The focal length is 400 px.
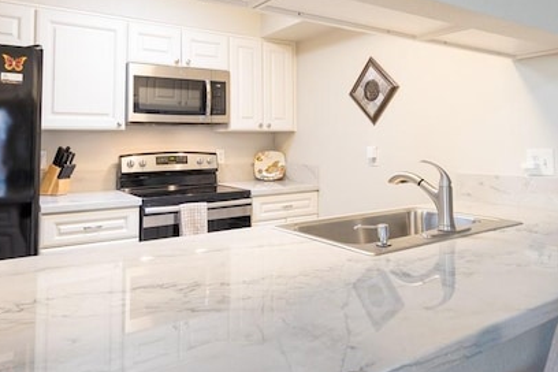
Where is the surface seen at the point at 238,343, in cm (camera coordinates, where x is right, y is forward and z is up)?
(-6, 63, -23)

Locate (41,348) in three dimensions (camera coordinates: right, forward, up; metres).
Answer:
(-0.34, 0.60, -0.23)

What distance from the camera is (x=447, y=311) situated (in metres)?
0.76

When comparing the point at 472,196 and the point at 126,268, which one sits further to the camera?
the point at 472,196

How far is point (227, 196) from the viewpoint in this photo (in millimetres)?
2761

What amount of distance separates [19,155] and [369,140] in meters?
2.04

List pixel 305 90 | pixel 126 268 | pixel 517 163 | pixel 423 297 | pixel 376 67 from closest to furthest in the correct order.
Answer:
pixel 423 297 → pixel 126 268 → pixel 517 163 → pixel 376 67 → pixel 305 90

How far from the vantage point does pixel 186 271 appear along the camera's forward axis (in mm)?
981

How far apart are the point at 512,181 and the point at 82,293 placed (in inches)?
78.5

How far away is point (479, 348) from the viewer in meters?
0.69

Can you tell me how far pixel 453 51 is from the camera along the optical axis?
224 cm

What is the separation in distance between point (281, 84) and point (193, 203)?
1.34 metres

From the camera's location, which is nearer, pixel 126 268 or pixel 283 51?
pixel 126 268

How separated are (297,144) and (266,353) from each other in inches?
114

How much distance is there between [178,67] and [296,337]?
2.56 m

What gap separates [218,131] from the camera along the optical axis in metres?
3.38

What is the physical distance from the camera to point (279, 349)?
1.99 feet

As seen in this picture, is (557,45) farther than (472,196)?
No

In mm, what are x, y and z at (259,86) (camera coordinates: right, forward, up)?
(-163, 3228, 811)

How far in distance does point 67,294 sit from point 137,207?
1700mm

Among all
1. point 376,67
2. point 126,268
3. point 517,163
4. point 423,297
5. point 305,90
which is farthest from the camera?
point 305,90

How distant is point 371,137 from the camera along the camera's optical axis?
9.02ft

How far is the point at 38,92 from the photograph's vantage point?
1933 millimetres
